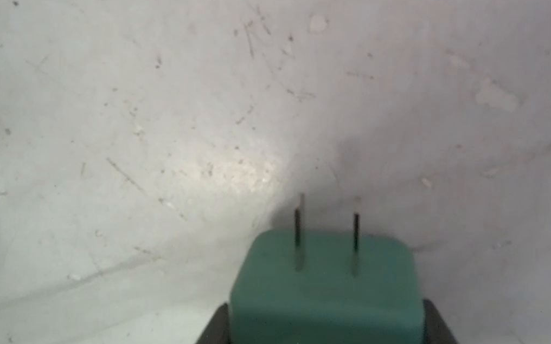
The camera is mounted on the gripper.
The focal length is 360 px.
Tell me how far into the scene pixel column 354, row 322 sits, measured from the camera. No need to be exact. Use a full sentence.

From where the picture was taken, pixel column 354, row 322 is about 0.08 m away.

How far from the camera would you say pixel column 303, row 21 is? No need to be exact. Use a full sentence.

The photo places pixel column 303, row 21 at a depth of 0.08 m.

what is distance of pixel column 15, row 310 to the camera
No need to be exact. Use a full sentence.

The photo places pixel column 15, row 310 at a depth of 0.15 m.

Find out if the mint green adapter @ column 326, row 331 is farther than 0.1 m from the camera
(Y/N)

N

